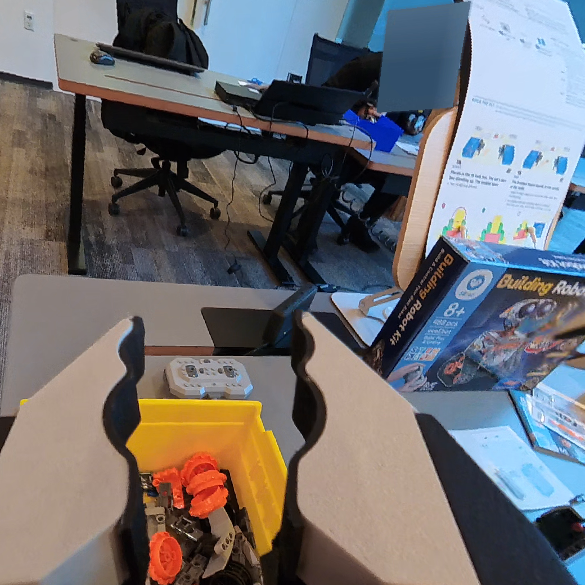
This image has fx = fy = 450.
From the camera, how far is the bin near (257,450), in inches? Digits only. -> 15.8
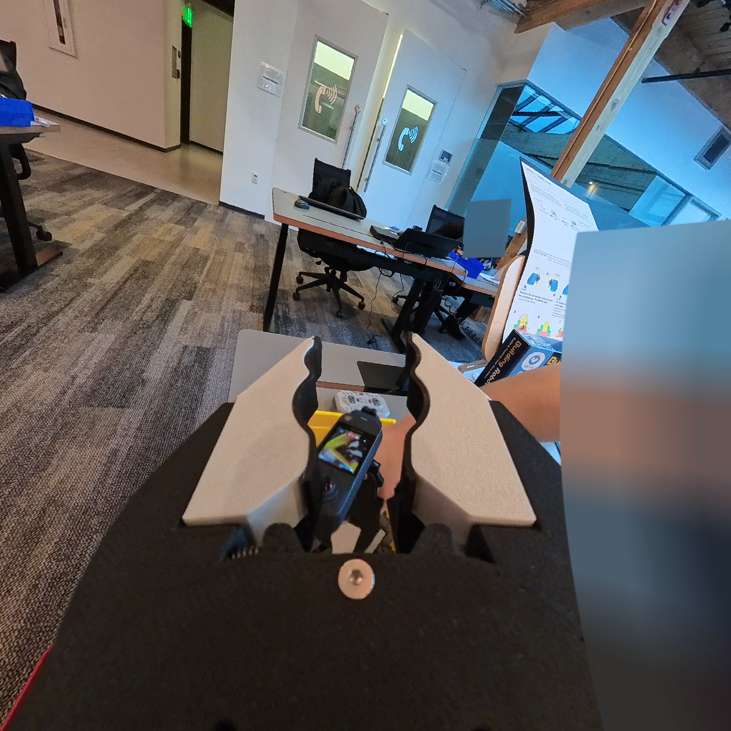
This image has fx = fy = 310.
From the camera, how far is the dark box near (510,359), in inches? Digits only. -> 23.4
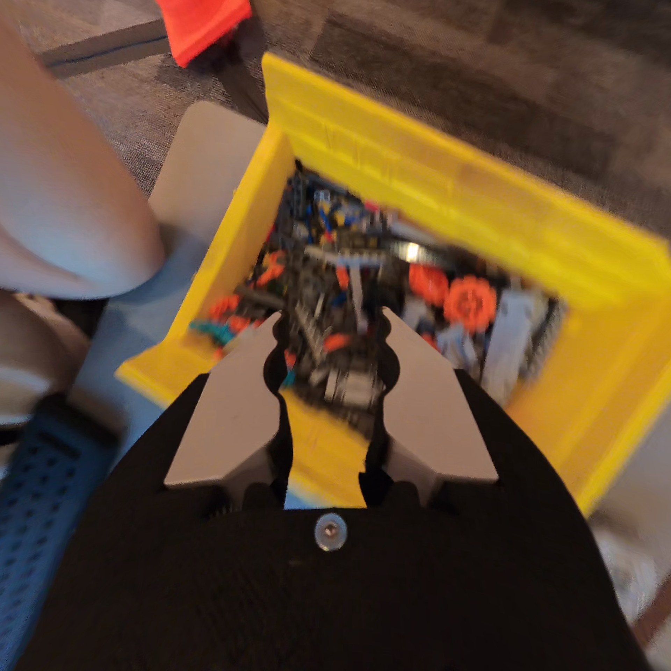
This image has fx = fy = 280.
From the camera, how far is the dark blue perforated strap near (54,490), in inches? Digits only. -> 11.4
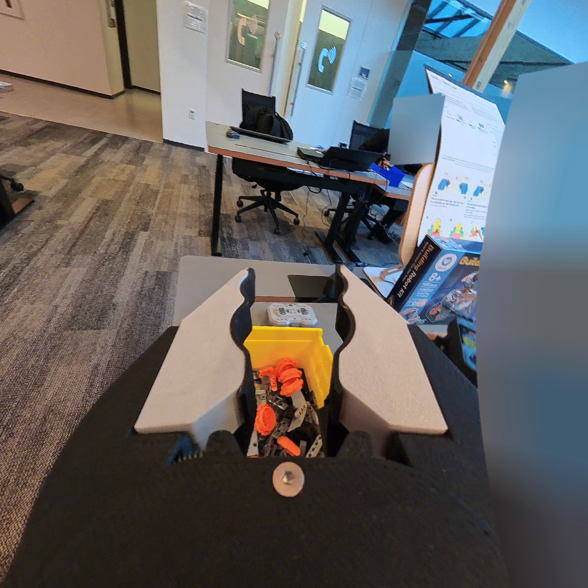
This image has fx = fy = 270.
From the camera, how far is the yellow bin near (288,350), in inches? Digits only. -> 17.6
